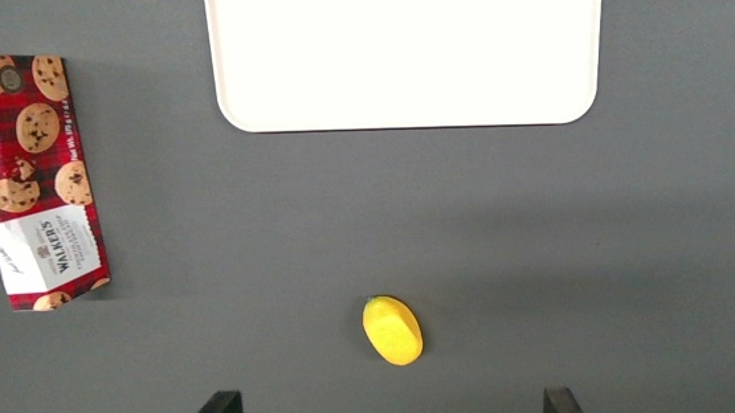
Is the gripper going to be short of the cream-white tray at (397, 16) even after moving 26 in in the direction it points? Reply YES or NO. NO
